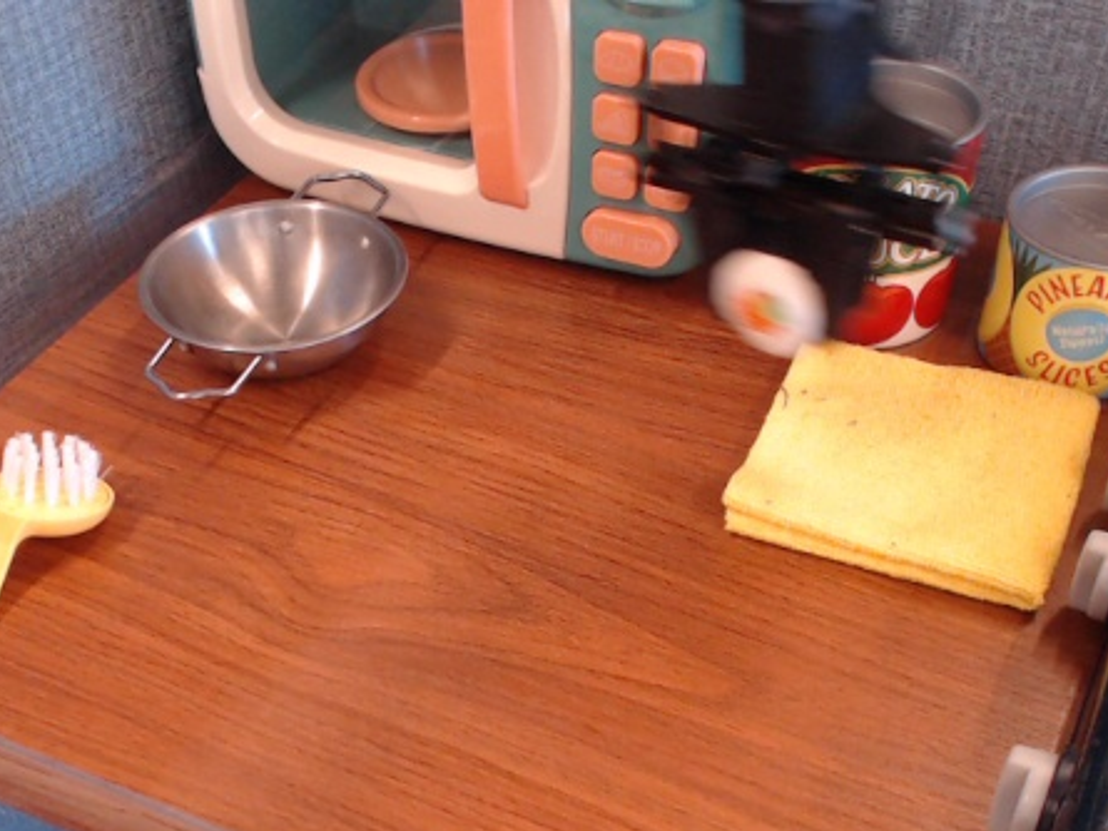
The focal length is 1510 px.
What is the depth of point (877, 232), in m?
0.425
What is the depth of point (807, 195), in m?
0.440
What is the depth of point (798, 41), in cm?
40.1
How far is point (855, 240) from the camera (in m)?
0.429
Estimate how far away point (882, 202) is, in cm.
42.5
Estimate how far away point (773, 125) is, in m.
0.423
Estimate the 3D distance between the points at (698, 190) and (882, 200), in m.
0.056
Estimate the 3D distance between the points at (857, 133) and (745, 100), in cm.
3.3
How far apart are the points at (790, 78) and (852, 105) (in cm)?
2.2
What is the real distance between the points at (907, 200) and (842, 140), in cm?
2.6
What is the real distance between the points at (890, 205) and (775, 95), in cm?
4.4
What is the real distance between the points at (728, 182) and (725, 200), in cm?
0.5
